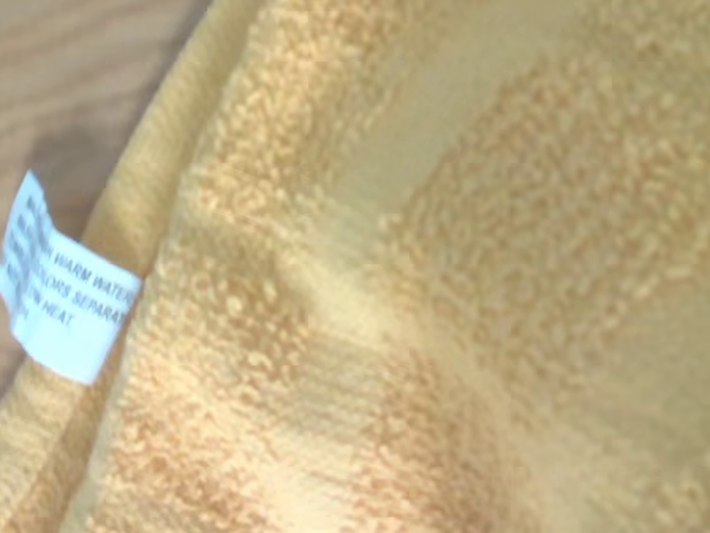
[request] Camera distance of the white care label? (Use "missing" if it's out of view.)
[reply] 16.6cm
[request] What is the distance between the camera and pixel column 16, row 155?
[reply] 18.2cm
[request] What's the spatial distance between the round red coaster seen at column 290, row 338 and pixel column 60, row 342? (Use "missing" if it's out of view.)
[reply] missing
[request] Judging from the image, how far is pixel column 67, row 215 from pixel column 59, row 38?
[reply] 3.4cm
